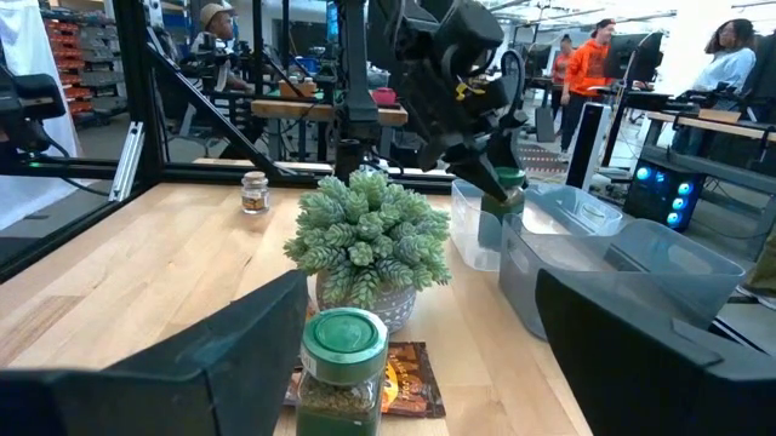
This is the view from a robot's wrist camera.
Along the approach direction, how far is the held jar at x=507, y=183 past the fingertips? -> The held jar at x=507, y=183 is 372 millimetres ahead.
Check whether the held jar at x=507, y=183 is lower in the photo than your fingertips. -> No.
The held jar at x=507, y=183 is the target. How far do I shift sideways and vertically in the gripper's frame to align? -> It's 133 millimetres right and 71 millimetres down.
